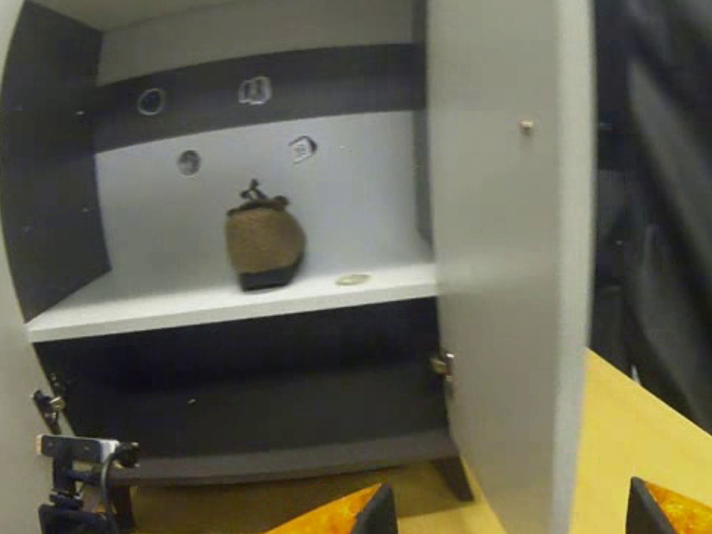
Taking the point at (549, 255) as the reference, the point at (491, 73) is farther away by 4.4 centimetres.
The point at (631, 86) is at a depth of 98.9 centimetres.
The vector from the point at (631, 86) to the point at (646, 261) has a length of 53.7 centimetres.
The point at (661, 251) has a depth from the camera of 97.1 centimetres.
From where the picture was taken, the point at (613, 196) is about 106.5 centimetres away.
